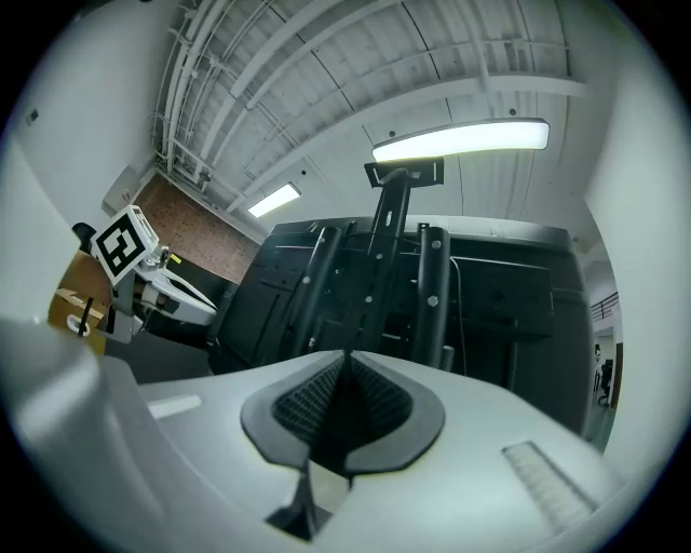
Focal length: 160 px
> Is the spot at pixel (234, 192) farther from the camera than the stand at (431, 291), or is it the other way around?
The spot at pixel (234, 192)
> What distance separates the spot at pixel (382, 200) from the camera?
Roughly 38cm
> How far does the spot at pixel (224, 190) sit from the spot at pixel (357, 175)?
Roughly 243cm
